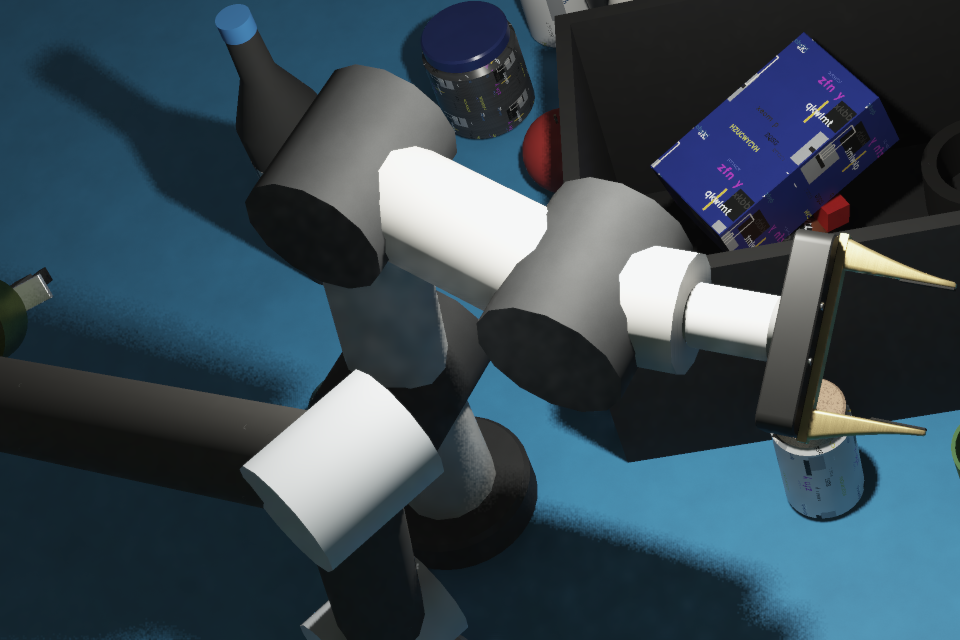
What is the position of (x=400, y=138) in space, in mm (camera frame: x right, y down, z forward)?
(-51, -117, 1346)

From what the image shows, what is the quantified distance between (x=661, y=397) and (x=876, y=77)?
13.95 inches

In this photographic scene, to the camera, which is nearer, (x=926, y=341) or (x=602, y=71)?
(x=926, y=341)

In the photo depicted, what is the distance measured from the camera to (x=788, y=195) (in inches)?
64.48

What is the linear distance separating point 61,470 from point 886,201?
0.76m

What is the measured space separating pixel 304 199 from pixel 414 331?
0.19 metres

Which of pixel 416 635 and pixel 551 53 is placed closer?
pixel 416 635

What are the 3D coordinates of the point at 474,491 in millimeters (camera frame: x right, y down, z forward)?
(-4, 135, 1642)

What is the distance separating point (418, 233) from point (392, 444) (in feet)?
0.57

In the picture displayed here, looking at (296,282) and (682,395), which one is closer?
(682,395)

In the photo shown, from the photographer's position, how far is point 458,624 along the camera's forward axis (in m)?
1.48

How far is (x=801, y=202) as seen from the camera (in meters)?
1.65

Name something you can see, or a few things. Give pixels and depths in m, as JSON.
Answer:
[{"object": "box", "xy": [776, 149], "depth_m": 1.636}, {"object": "cube", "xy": [833, 213], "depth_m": 1.669}]

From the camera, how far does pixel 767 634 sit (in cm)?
155.8

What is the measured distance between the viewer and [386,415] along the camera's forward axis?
1.20m

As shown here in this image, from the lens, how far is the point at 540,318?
4.104ft

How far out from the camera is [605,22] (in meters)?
1.71

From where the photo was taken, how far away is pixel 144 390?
131.1 cm
